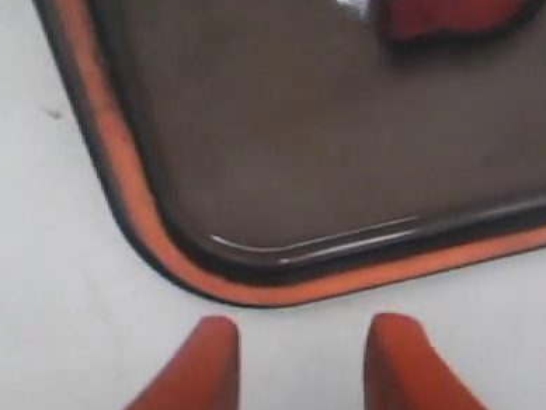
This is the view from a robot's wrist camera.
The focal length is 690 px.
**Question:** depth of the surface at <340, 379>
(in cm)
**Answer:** 21.0 cm

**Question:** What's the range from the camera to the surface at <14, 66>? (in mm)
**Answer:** 155 mm

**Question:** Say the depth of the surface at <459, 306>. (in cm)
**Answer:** 20.3 cm

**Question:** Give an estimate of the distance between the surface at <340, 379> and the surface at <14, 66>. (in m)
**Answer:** 0.126 m

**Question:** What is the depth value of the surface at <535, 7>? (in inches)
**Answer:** 6.3 in

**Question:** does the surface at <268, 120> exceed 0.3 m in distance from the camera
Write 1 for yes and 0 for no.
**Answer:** 0

